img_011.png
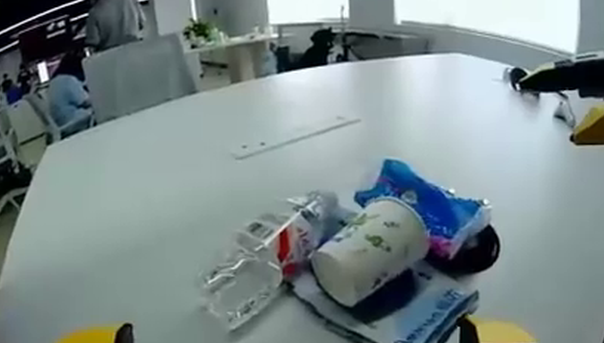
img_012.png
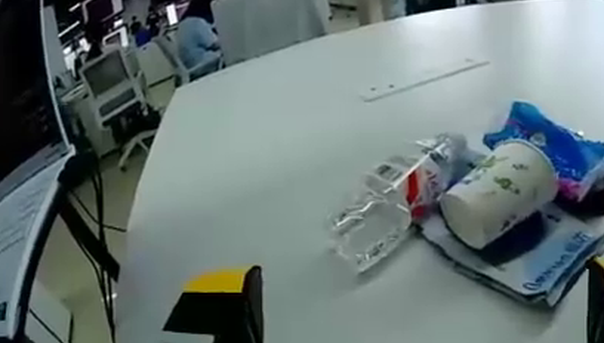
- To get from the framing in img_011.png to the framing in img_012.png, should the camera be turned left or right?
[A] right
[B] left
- [B] left
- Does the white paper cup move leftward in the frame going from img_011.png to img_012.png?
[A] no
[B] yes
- [A] no
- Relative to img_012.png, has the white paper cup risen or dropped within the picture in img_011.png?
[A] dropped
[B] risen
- [A] dropped
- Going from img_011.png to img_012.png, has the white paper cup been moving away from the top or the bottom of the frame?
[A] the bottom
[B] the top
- [A] the bottom
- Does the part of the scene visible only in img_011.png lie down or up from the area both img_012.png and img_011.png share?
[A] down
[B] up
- [B] up
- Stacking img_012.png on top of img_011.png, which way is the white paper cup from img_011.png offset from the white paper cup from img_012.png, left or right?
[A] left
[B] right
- [A] left
